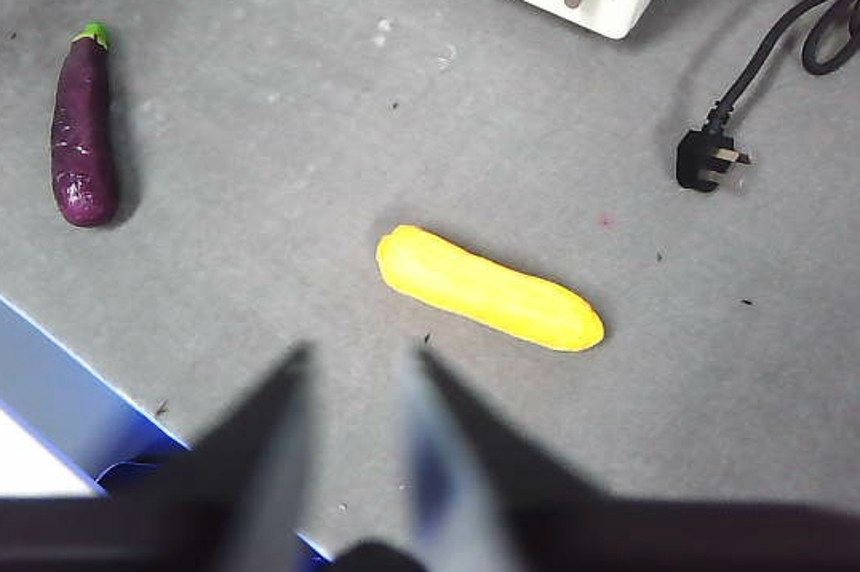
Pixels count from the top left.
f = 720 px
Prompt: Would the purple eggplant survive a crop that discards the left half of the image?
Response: no

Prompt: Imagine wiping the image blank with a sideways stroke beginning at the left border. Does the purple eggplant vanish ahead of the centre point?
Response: yes

